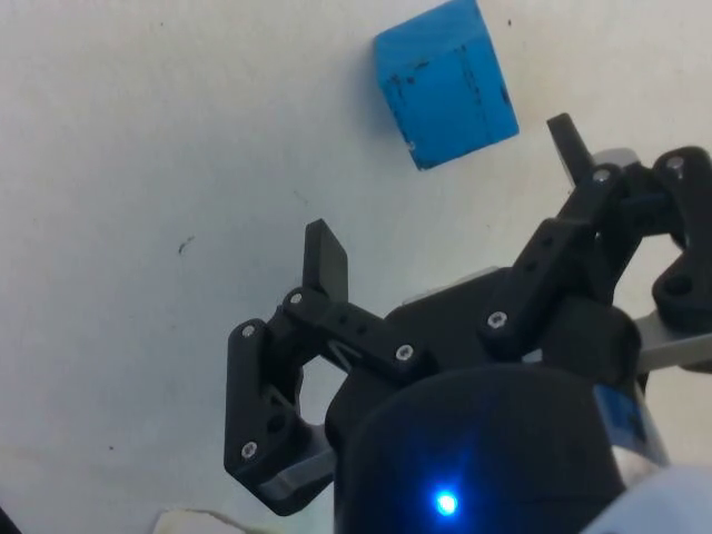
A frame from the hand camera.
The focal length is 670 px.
### Please tell me whether point (458, 274) or point (94, 52) is farther from the camera. Tell me briefly.
It's point (458, 274).

### When you look at this photo, can you tell me which of the two, point (30, 323) or the blue cube at (447, 81), is positioned farther away from the camera that took it? Tell me briefly.
Point (30, 323) is further away.

### Compute the depth of point (217, 516) in camera coordinates. Tell me briefly.
About 58 cm from the camera.

### Find the distance between point (574, 37) and the camera. Tell me briefly.
The camera is 33 cm from point (574, 37).

### Can you tell how far point (463, 215) is from the camera? Tell me briefly.
The camera is 39 cm from point (463, 215).

### What's the depth of point (183, 40) in this frame? Tell me briefly.
About 33 cm.

